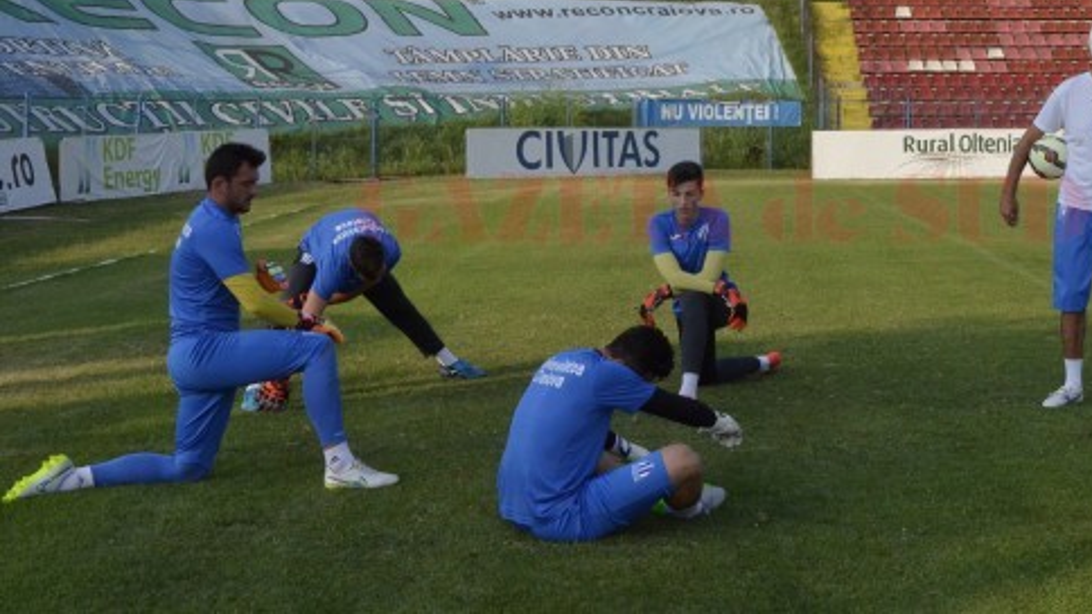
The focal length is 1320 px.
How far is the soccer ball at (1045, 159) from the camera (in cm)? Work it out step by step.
Endpoints: (1048, 134), (1048, 179)
Real size ≈ 28.7 cm
Size in pixels = 179 - 134 = 45 px
Distance from the camera = focal length * real size / size in pixels = 1320 * 28.7 / 45 = 841.9 cm
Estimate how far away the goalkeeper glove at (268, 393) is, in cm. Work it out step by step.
Endpoints: (241, 398), (289, 395)
Real size ≈ 28.5 cm
Size in pixels = sqrt((289 - 241)^2 + (398 - 395)^2) = 48 px
Distance from the camera = focal length * real size / size in pixels = 1320 * 28.5 / 48 = 783.8 cm
